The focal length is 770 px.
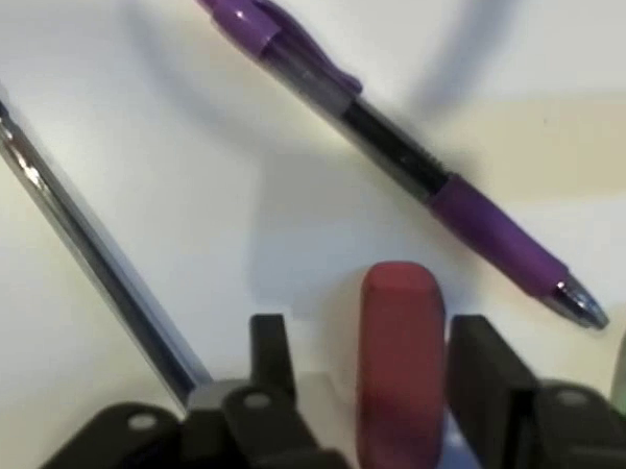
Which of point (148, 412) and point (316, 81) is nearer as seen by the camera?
point (148, 412)

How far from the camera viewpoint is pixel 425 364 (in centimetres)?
19.1

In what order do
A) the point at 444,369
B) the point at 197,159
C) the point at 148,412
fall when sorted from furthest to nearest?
the point at 197,159 → the point at 444,369 → the point at 148,412

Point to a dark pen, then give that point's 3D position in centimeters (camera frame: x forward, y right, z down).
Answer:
[79, 237], at (20.4, -6.4, 0.1)

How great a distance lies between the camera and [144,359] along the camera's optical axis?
0.664 feet

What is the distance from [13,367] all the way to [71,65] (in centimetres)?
8.7

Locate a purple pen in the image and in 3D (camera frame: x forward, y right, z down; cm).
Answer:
[394,149], at (20.9, 2.1, -2.2)

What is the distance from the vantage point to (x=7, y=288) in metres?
0.203

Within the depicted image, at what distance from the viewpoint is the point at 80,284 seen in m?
0.205

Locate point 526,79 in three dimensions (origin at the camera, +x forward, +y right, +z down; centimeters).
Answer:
(22.1, 5.8, -4.2)

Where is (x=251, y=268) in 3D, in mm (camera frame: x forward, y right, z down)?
(209, -17, 9)

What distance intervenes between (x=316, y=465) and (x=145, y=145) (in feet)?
0.440

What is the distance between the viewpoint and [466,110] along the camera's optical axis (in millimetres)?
219

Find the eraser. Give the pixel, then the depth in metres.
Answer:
(402, 373), 0.190 metres

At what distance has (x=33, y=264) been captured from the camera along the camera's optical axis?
20.5cm

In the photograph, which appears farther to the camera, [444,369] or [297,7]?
[297,7]

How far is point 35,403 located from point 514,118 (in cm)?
15.2

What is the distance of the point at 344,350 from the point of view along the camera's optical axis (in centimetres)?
20.7

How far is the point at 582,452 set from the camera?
0.106m

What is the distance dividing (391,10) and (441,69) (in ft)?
0.072
